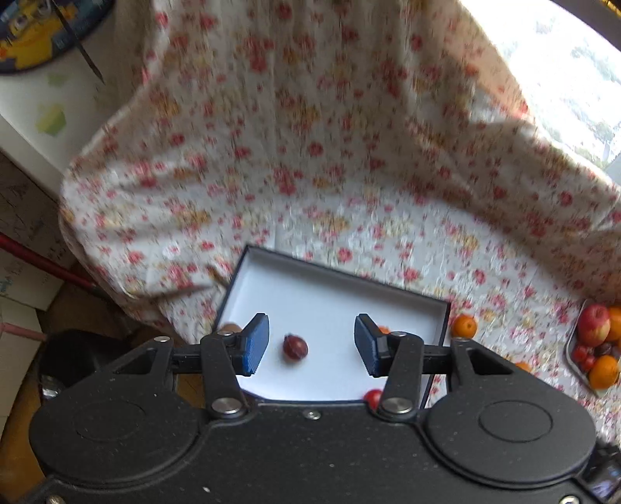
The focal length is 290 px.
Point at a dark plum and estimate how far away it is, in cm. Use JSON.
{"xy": [295, 348], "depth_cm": 39.5}
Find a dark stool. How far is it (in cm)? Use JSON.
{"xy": [78, 357], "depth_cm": 55.1}
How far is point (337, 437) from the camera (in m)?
0.051
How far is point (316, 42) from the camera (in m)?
0.334
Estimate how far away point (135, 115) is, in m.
0.342
